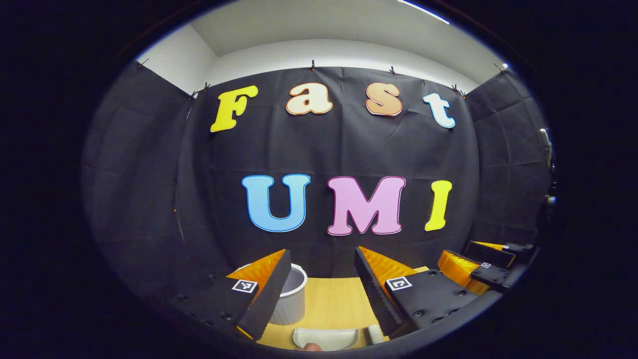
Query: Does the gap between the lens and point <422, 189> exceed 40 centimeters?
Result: Yes.
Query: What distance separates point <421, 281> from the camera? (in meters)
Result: Roughly 0.060 meters.
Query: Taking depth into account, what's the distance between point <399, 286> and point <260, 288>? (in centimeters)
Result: The distance is about 8.2 centimeters.
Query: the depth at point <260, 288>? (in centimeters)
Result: Estimated at 7.2 centimeters.
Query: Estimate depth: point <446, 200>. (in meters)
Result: Estimated at 0.556 meters.
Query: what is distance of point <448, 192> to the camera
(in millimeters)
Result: Point <448, 192> sits about 553 millimeters away.
